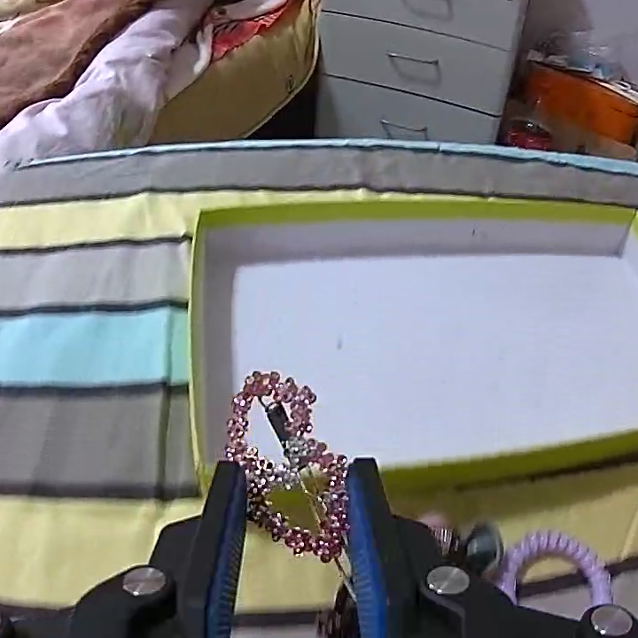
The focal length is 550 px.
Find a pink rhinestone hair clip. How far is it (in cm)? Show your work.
Position in the image: (312, 468)
Opposite edges: (252, 372), (326, 561)
Size in the image = √((326 - 252)² + (561 - 372)²) = 203 px
True size ≈ 5.1 cm
Depth = focal length × true size / size in the image = 550 × 5.1 / 203 = 13.8 cm
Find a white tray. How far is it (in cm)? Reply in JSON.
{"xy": [465, 339], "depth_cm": 26.3}
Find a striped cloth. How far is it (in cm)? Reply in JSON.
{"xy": [32, 455], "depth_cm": 21.2}
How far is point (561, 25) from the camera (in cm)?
109.5
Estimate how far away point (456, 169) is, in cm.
37.2
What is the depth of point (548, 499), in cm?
20.8
